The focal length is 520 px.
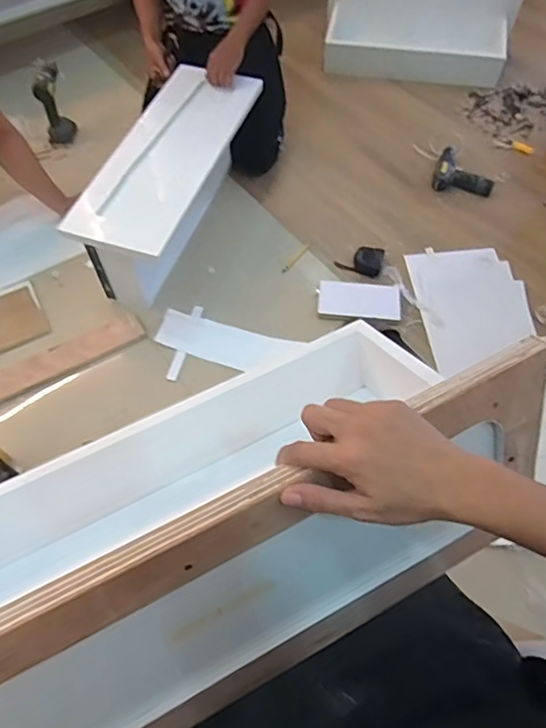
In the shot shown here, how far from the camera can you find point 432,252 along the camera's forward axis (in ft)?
5.05

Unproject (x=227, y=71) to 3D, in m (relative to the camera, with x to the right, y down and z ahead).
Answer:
(-0.132, -0.849, 1.510)

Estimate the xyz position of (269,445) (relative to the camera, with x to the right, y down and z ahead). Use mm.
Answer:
(-5, 119, 755)

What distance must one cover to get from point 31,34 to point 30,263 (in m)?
1.18

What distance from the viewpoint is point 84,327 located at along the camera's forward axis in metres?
1.43

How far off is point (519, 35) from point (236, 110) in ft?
5.17

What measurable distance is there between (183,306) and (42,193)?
538mm

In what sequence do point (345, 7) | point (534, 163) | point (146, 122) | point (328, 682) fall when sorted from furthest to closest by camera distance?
point (345, 7), point (534, 163), point (146, 122), point (328, 682)

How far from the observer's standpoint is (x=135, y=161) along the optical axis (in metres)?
1.35

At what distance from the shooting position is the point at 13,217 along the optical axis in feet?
5.42

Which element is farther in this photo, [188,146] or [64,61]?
[64,61]

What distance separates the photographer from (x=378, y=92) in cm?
205.7

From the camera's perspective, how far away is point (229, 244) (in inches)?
60.50

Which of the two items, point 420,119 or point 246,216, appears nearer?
point 246,216

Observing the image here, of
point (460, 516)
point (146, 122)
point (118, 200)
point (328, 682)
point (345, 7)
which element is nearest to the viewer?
point (460, 516)

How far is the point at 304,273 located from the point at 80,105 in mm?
1183

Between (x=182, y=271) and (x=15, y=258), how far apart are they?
0.58 m

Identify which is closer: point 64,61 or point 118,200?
point 118,200

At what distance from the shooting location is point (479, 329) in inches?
57.51

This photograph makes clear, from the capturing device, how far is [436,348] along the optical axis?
1408mm

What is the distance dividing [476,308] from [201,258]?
800mm

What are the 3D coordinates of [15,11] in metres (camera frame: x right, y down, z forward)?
(-1.026, -1.406, 2.076)

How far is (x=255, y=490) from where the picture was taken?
15.57 inches
